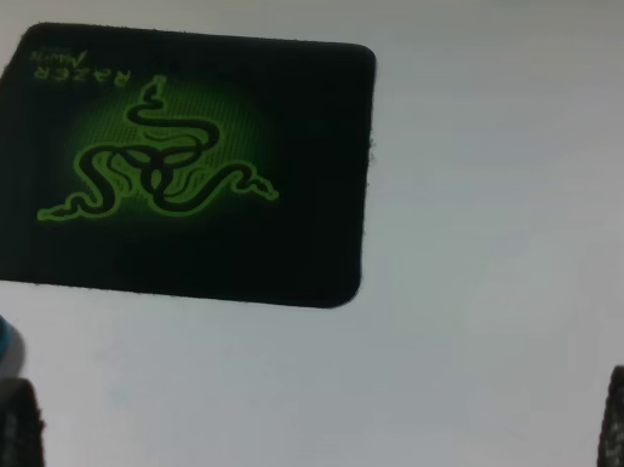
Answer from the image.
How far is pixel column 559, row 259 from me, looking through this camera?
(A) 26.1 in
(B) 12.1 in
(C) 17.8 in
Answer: (C)
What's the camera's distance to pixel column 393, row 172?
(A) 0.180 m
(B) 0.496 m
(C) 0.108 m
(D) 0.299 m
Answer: (B)
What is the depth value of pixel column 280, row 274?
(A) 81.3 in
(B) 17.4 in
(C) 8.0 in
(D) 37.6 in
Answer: (B)
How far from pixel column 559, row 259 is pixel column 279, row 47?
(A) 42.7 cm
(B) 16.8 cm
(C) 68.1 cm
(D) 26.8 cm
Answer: (D)
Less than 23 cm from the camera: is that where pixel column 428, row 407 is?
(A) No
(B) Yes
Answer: (A)
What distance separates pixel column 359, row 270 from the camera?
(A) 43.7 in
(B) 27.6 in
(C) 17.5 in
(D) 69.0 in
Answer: (C)
